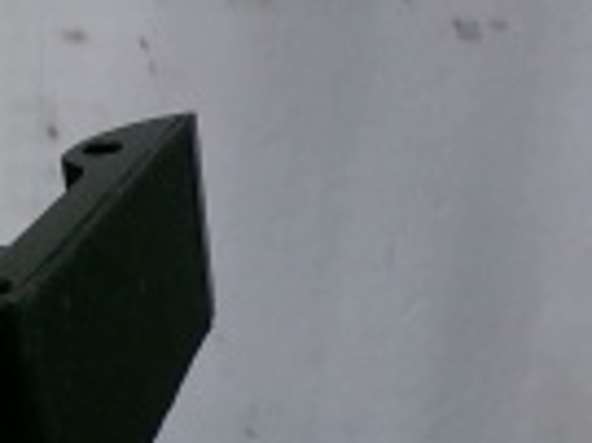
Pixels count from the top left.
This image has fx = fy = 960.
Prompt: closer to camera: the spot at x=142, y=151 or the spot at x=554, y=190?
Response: The spot at x=142, y=151.

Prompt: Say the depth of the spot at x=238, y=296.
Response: 0.295 metres.

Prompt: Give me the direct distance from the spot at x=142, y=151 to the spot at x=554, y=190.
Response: 0.192 metres.

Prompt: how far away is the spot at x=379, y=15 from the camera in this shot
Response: 0.274 metres.

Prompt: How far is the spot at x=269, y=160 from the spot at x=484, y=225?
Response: 0.066 metres.

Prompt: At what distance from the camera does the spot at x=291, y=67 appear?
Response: 0.282 metres.

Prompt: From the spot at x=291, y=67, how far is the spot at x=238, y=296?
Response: 0.070 metres.

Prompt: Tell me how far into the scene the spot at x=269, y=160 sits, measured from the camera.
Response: 0.287 metres.

